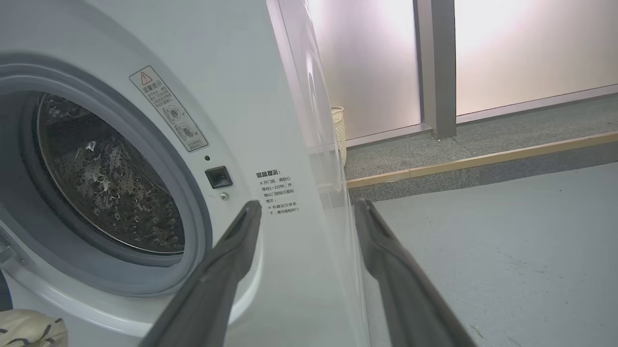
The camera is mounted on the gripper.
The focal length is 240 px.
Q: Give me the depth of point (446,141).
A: Around 99.4cm.
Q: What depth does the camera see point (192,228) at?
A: Around 27.6cm.
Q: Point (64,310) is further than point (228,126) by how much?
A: Around 18.3cm.
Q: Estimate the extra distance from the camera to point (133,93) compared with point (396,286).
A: Around 14.6cm.
